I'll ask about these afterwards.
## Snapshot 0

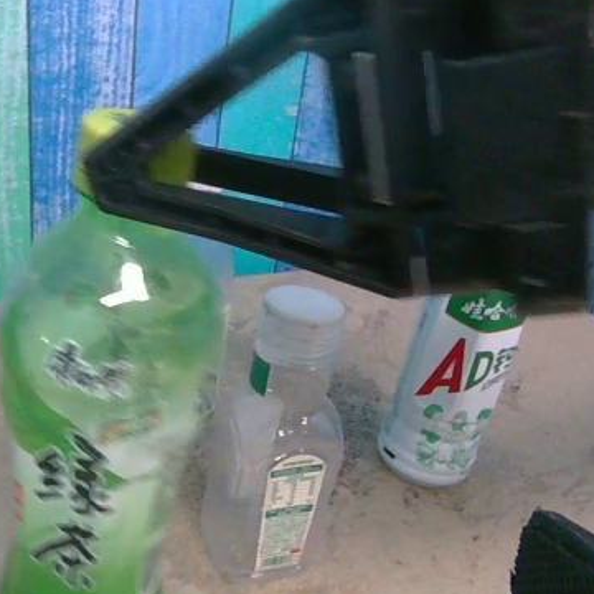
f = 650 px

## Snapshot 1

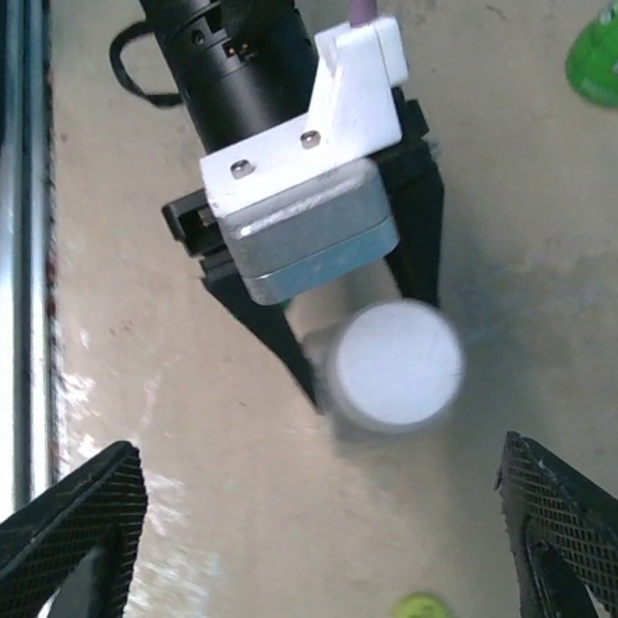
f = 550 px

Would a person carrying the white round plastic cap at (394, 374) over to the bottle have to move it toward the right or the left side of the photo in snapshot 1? Right
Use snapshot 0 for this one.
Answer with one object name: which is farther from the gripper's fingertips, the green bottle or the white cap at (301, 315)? The white cap
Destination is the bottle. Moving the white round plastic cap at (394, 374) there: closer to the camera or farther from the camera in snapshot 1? Farther
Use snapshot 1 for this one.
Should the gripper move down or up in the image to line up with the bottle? Up
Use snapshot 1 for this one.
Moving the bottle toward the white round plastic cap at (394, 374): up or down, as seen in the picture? Down
